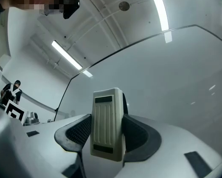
How far into the scene is the eraser located at [106, 123], counting from the camera (cm)? A rough figure will do. Leave out the unit.
9
Where along the depth axis is the spot at [133, 98], counting from the camera (cm)? A rough figure will do. Leave out the unit.
22
Is the spot at [117, 37] more in the foreground than the spot at [140, 69]? True or false?
False.
How far do you reckon the eraser located at [106, 123] is from the spot at [133, 98] (cm)? A rough figure will do. Leave out the unit.
16
Any idea how far the spot at [145, 75] is from the spot at [117, 37] (cm)? A rough figure will do. Leave out the unit.
220
Quick one: the spot at [145, 75] or the spot at [80, 85], which is farther out from the camera?
spot at [80, 85]
